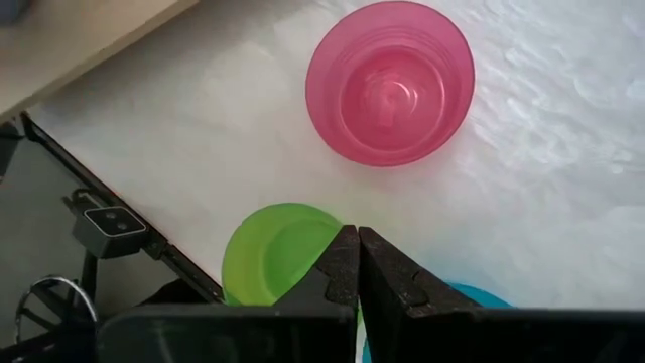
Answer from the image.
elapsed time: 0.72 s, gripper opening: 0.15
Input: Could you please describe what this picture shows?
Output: A dark gripper is positioned above a white surface with a pink bowl, a green bowl and a partly hidden blue object, with some black equipment off to the left.
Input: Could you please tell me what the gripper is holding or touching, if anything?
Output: Nothing that can be clearly seen.
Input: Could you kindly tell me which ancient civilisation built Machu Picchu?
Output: Machu Picchu was built by the Inca civilisation.
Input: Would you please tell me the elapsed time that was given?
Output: The elapsed time is 0.72 s.
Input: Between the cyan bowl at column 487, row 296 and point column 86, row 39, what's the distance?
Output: 43.9 centimetres
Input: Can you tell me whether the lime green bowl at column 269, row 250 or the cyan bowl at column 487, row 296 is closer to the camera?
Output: the cyan bowl
